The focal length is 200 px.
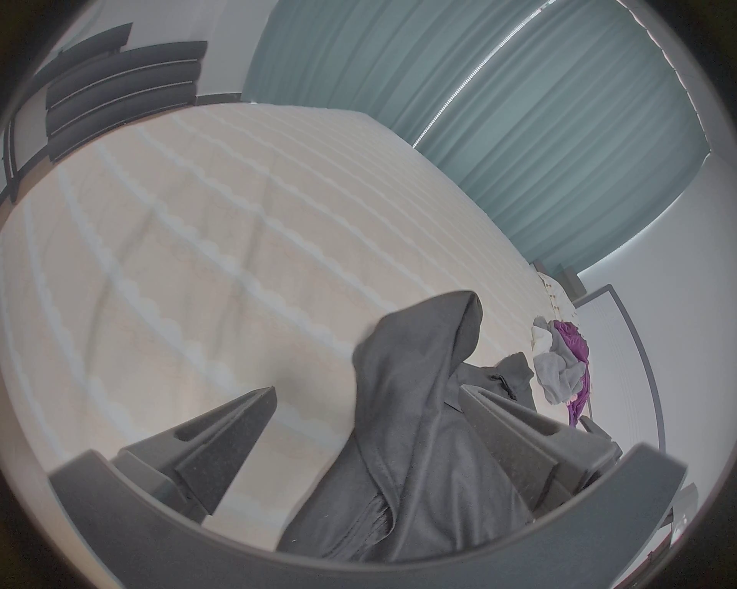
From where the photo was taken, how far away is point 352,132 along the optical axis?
1.820 feet

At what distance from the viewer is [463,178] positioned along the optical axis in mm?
1167

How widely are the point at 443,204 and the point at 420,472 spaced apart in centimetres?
67.5

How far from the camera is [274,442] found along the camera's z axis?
0.117 meters

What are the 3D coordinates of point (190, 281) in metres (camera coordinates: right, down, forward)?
(-0.152, -0.011, 0.134)

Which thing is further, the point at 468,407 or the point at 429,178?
the point at 429,178

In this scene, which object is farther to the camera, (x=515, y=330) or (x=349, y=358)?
(x=515, y=330)

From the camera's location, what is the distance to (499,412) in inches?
2.37

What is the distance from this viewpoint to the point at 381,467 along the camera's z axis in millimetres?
135

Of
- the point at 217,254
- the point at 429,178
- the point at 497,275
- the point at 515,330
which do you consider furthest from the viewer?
the point at 429,178

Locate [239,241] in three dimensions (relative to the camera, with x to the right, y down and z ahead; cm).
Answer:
(-13.1, -5.4, 17.7)

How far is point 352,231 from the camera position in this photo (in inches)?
10.81

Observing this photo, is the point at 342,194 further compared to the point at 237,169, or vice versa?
the point at 342,194

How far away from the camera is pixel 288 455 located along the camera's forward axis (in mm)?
116

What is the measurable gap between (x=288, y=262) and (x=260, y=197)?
107 millimetres

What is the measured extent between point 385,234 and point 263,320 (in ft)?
0.753

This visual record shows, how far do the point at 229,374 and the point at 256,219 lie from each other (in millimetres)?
164

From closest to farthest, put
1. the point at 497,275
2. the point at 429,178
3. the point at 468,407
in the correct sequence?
the point at 468,407, the point at 497,275, the point at 429,178

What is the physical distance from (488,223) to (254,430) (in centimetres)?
114.0

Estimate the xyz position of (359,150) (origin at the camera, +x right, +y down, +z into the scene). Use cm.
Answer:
(-2.4, -39.4, 47.1)

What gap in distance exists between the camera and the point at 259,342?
0.482 ft

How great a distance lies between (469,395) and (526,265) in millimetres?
1317

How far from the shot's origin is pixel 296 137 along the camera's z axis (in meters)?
0.347
